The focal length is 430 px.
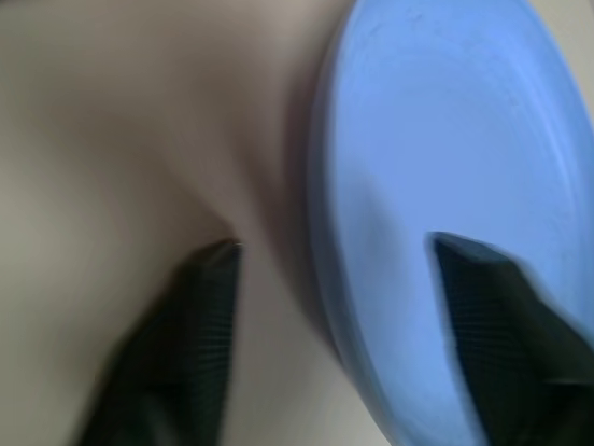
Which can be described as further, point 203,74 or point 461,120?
point 461,120

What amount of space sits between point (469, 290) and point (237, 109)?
7.0 centimetres

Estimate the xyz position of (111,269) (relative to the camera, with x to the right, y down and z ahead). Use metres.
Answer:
(-0.037, 0.009, 0.085)

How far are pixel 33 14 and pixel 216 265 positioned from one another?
0.202ft

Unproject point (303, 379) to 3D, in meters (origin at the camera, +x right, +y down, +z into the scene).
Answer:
(0.002, 0.038, 0.103)

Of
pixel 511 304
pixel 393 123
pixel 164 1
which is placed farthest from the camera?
pixel 393 123

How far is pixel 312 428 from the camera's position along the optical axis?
0.10 metres

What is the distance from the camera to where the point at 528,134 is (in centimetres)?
20.8

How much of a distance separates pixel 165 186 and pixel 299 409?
6.1cm

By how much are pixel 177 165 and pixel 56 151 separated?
0.02 metres

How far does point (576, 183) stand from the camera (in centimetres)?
21.6

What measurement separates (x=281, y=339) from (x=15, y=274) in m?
0.06

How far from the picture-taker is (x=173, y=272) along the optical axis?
0.301 feet

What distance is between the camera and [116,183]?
89 millimetres

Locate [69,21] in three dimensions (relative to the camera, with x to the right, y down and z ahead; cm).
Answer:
(-4.7, -4.2, 8.7)

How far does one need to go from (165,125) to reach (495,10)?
6.20 inches

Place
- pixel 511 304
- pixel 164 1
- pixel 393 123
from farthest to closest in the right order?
pixel 393 123, pixel 164 1, pixel 511 304

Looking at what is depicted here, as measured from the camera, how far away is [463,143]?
173mm

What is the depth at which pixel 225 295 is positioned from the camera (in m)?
0.08

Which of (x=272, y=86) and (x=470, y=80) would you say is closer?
(x=272, y=86)

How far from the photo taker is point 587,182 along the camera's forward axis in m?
0.21

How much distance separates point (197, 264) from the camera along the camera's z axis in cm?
8.1

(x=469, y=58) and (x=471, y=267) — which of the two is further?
(x=469, y=58)
